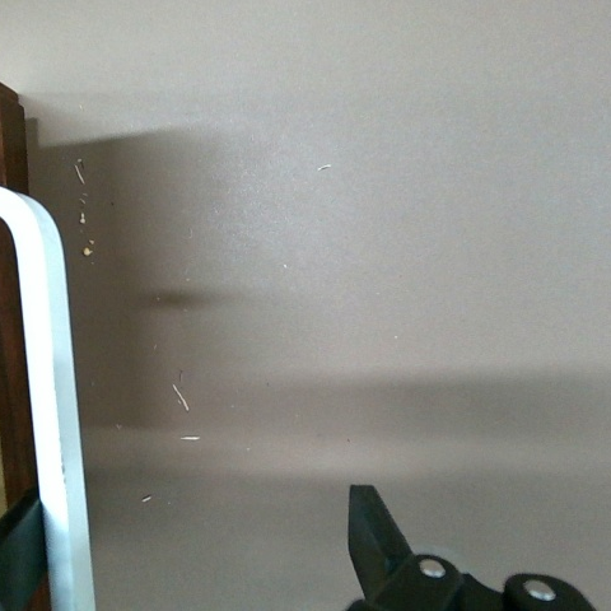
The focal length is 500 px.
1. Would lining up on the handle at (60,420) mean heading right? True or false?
false
